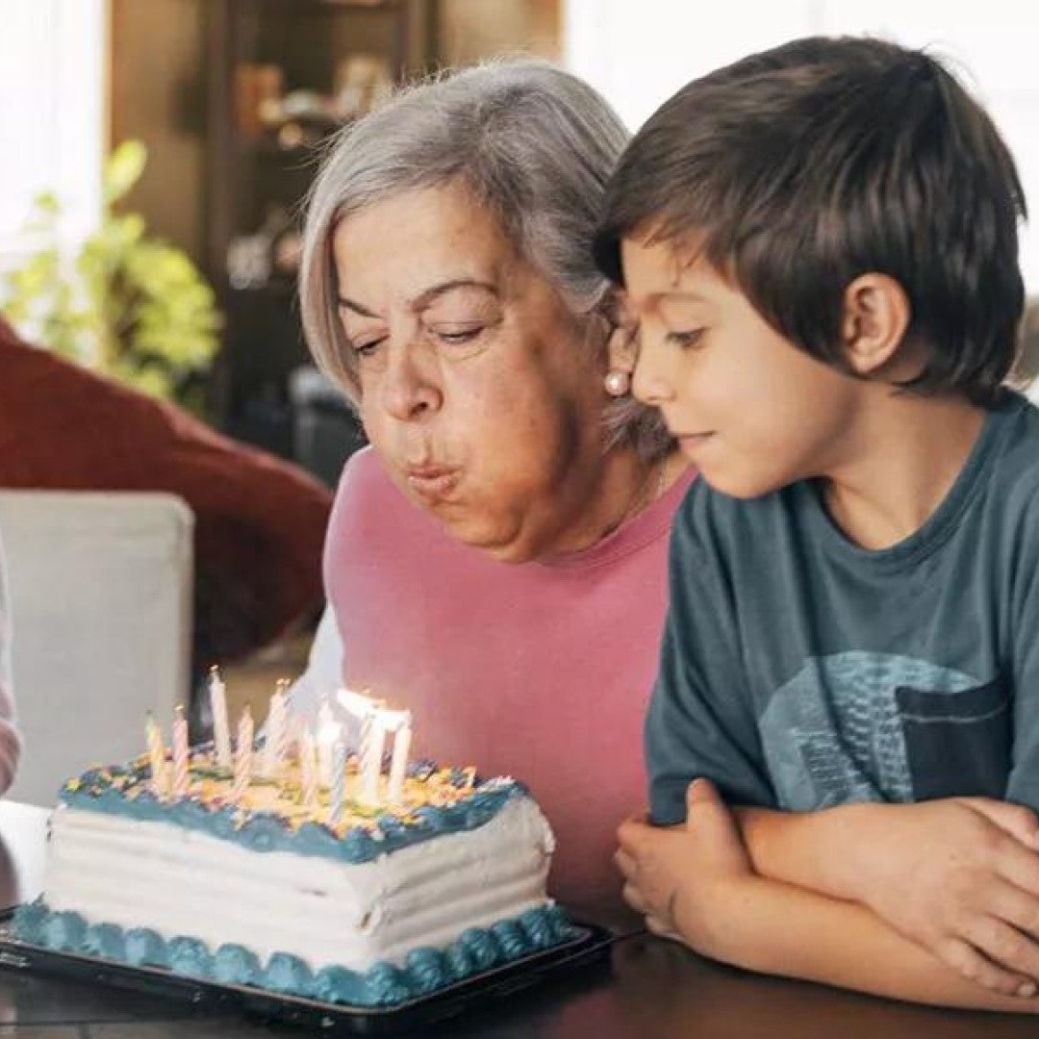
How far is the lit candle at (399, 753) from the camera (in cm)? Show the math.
Edges: (407, 713), (392, 804)
Actual size ~ 5.1 cm
Size in pixels = sqrt((407 - 392)**2 + (804 - 713)**2) = 92 px
Focal length ~ 2540 px
Depth = focal length * actual size / size in pixels = 2540 * 5.1 / 92 = 140.8 cm
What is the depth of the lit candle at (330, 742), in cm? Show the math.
Edges: (331, 706), (333, 787)
Actual size ~ 4.6 cm
Size in pixels = sqrt((333 - 331)**2 + (787 - 706)**2) = 81 px
Depth = focal length * actual size / size in pixels = 2540 * 4.6 / 81 = 144.2 cm
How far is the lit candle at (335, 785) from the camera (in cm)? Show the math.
Edges: (340, 744), (333, 826)
Actual size ~ 4.4 cm
Size in pixels = sqrt((340 - 333)**2 + (826 - 744)**2) = 82 px
Depth = focal length * actual size / size in pixels = 2540 * 4.4 / 82 = 136.3 cm
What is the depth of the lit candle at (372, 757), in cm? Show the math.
Edges: (379, 711), (367, 805)
Actual size ~ 5.2 cm
Size in pixels = sqrt((379 - 367)**2 + (805 - 711)**2) = 95 px
Depth = focal length * actual size / size in pixels = 2540 * 5.2 / 95 = 139.0 cm
